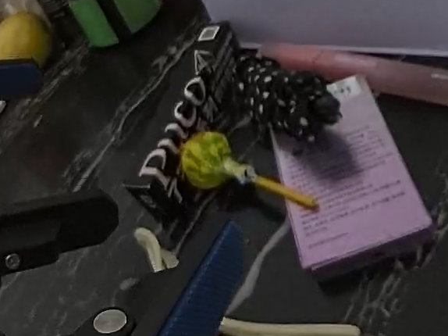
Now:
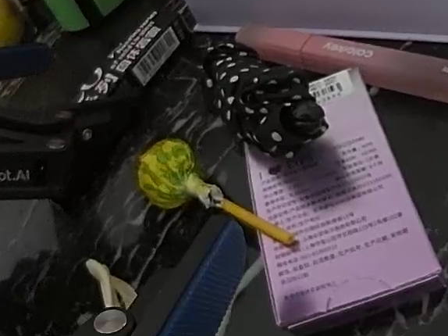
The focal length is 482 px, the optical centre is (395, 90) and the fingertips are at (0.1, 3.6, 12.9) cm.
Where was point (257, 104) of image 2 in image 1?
[287, 97]
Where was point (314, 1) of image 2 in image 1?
[322, 23]
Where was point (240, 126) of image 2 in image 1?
[270, 117]
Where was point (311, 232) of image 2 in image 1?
[328, 197]
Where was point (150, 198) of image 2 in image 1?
[190, 179]
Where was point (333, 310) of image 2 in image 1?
[347, 254]
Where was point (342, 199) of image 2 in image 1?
[352, 172]
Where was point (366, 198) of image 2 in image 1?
[372, 170]
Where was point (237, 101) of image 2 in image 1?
[272, 95]
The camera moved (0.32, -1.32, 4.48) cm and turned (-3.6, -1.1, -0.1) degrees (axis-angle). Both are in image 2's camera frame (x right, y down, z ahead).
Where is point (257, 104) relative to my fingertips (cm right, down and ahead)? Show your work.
Match in image 1: (287, 97)
Lens distortion: small
With the camera's turn undone = (287, 97) rotated by (3.6, 1.1, 0.1) degrees = (297, 67)
Disparity in x = 297 - 257 = 40 px
Pixels from centre = 297 - 395 = -98 px
Depth = (focal length · move right - pixels from centre · move ahead) / disparity = (482 · 0.32 - (-98) · 4.48) / 40 = (154.24 - (-439.04)) / 40 = 593.28 / 40 = 14.8 cm
Right of the camera ≈ -4.4 cm
Down from the camera ≈ 0.4 cm
Offset = (right, down, depth) - fingertips = (-4.4, 0.4, 14.8) - (0.1, 3.6, 12.9) = (-4.5, -3.2, 1.9) cm
Between the fingers? no
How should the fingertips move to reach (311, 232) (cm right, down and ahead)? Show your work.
Match in image 1: (328, 197)
Lens distortion: small
With the camera's turn undone = (328, 197) rotated by (3.6, 1.1, 0.1) degrees = (338, 165)
Disparity in y = 165 - 232 = -67 px
Pixels from centre = 165 - 90 = 75 px
Depth = (focal length · move down - pixels from centre · move ahead) / disparity = (482 · (-1.32) - 75 · 4.48) / (-67) = (-636.24 - 336) / (-67) = -972.24 / (-67) = 14.5 cm
Right of the camera ≈ -2.6 cm
Down from the camera ≈ 4.5 cm
Offset = (right, down, depth) - fingertips = (-2.6, 4.5, 14.5) - (0.1, 3.6, 12.9) = (-2.7, 0.9, 1.6) cm
Between the fingers? maybe
